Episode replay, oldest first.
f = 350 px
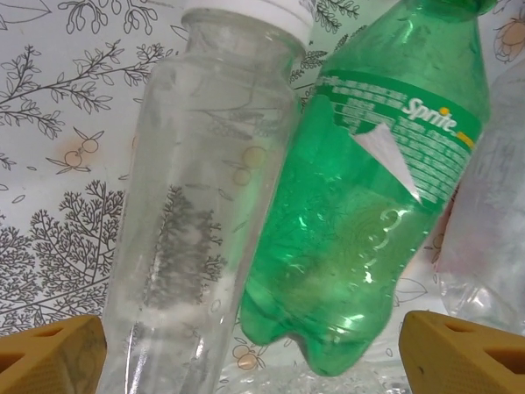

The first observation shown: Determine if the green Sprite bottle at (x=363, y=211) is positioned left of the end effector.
no
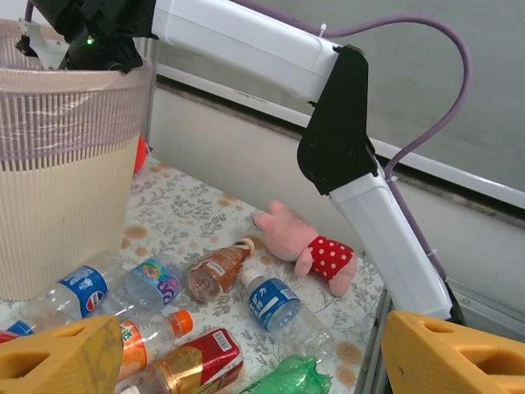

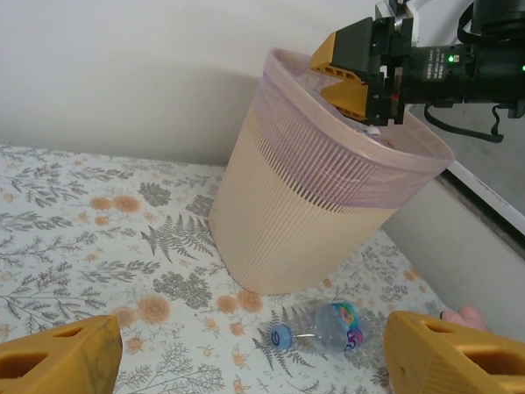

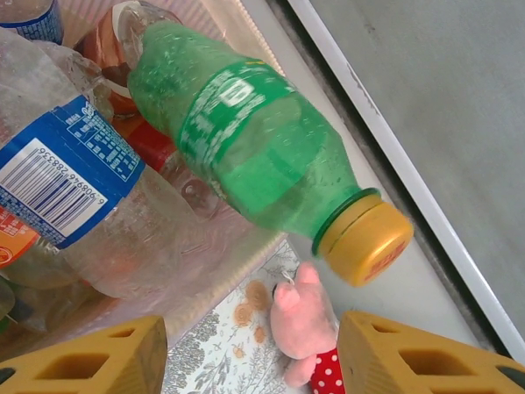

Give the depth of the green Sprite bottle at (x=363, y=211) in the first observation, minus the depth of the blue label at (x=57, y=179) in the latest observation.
-2.2 centimeters
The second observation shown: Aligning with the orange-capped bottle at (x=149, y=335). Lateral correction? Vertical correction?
left by 11.3 centimeters / down by 23.3 centimeters
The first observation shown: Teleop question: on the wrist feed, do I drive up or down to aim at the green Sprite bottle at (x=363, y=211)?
up
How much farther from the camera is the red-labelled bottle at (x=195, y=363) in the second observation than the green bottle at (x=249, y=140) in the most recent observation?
23.9 centimeters
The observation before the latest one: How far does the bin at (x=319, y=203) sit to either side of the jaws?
right by 8.3 centimeters
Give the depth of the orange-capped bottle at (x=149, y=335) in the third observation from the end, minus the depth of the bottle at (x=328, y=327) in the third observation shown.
-11.0 centimeters
